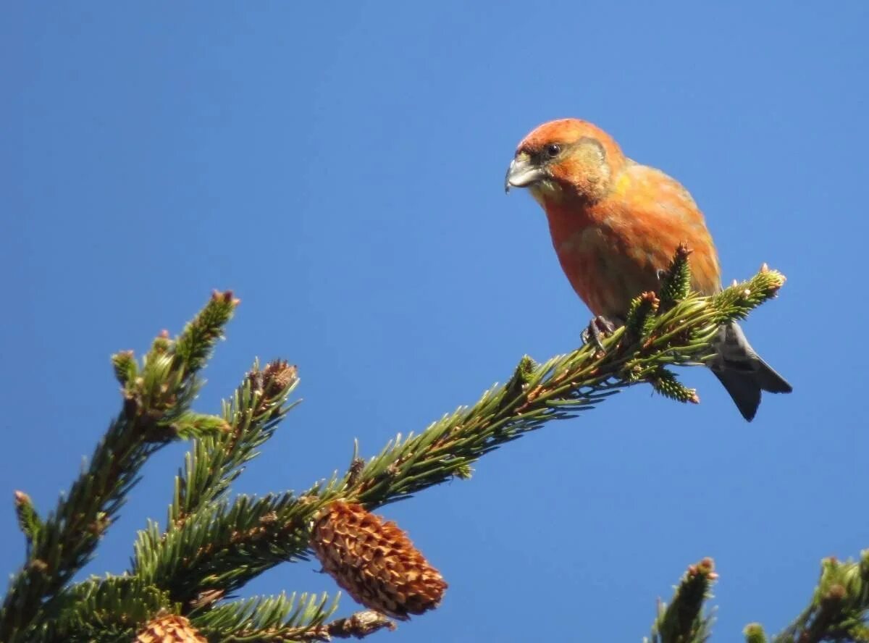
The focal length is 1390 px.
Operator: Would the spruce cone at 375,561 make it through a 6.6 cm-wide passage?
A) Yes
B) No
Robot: A)
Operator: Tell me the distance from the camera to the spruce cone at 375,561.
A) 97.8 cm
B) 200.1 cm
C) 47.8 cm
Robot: C)
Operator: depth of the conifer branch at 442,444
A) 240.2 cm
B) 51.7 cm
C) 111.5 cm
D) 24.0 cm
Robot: B)
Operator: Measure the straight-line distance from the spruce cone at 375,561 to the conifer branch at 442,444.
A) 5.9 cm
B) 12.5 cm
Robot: A)
